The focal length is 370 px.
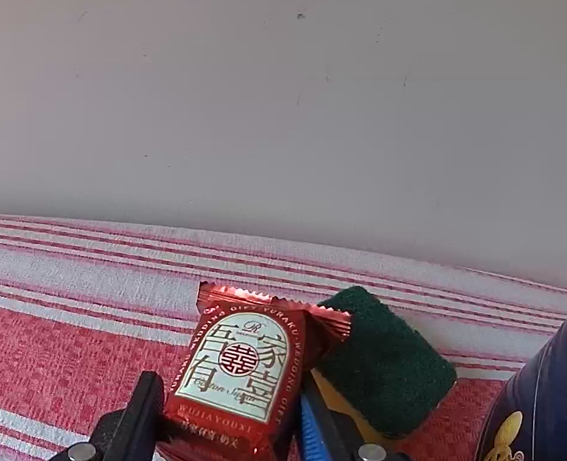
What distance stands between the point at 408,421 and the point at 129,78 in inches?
9.97

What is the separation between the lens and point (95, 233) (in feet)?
0.79

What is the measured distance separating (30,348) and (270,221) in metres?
0.20

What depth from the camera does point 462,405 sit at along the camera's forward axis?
0.625 feet

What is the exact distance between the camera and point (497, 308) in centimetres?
27.5

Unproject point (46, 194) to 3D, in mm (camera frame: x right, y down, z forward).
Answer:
(-188, -35, 257)

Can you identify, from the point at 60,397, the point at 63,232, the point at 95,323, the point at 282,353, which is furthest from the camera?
the point at 63,232

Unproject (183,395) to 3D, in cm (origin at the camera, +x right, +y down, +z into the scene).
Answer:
(-2.7, 4.6, 9.5)

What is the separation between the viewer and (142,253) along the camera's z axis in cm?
23.4

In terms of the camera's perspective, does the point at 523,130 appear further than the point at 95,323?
Yes

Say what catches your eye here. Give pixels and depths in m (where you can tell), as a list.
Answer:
- dark blue round tin (540, 426)
- red snack packet (241, 383): 0.099 m
- plain wall (220, 81): 0.233 m

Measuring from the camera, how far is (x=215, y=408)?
93mm

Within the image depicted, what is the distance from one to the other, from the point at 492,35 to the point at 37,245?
1.175 ft

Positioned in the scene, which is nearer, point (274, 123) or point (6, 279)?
point (6, 279)

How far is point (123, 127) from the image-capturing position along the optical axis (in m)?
0.24

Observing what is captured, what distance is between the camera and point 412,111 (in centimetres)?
25.4

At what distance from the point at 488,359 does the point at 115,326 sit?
246 millimetres

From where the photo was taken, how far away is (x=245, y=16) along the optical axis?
20.9 centimetres
